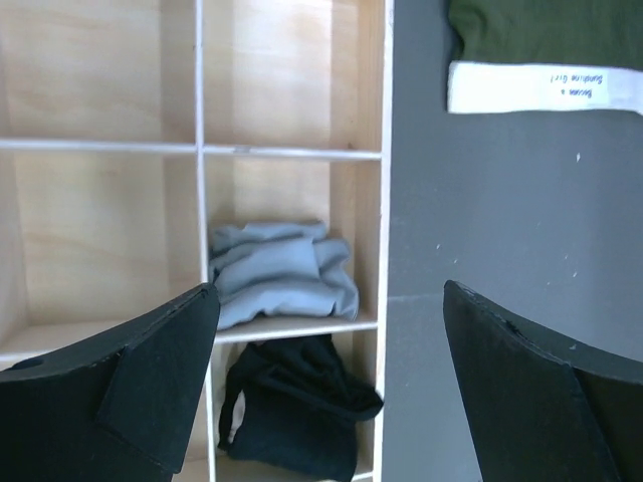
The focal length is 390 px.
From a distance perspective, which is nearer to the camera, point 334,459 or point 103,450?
point 103,450

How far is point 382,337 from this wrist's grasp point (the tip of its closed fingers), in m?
0.122

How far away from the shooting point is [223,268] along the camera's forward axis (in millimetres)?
251

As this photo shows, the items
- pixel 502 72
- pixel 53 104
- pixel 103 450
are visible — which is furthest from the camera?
pixel 502 72

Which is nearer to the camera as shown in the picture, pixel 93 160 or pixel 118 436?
pixel 118 436

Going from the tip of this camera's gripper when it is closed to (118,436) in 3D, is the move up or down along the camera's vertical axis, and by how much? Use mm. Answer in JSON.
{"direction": "down", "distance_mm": 21}

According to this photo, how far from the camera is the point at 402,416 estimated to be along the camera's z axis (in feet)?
1.077

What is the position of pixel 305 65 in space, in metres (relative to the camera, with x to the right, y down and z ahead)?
(-0.014, -0.120, 0.267)

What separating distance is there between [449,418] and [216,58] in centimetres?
33.9

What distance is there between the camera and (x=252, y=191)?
10.58 inches

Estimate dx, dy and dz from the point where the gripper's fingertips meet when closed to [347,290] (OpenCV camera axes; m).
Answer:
(0.013, 0.013, 0.111)

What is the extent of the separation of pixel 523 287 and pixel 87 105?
0.359 metres

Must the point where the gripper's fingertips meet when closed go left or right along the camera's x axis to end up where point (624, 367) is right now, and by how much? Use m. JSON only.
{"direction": "right", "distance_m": 0.054}

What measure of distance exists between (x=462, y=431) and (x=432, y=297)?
0.132 m

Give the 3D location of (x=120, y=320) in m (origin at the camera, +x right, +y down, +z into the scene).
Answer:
(-0.136, 0.052, 0.256)

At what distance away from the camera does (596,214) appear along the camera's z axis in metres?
0.355

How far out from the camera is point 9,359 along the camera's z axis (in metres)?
0.203

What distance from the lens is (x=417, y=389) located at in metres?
0.329

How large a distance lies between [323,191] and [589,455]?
0.763 ft

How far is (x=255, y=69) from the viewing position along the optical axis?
0.259 metres

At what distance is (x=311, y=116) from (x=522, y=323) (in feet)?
0.698

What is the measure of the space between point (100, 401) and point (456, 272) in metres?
0.291

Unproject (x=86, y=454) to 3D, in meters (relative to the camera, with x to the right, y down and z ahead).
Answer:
(-0.045, 0.040, 0.072)

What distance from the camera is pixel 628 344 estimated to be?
0.389 m

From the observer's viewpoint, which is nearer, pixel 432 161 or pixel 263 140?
pixel 263 140

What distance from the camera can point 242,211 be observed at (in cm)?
26.8

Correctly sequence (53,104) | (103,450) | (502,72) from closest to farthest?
(103,450)
(53,104)
(502,72)
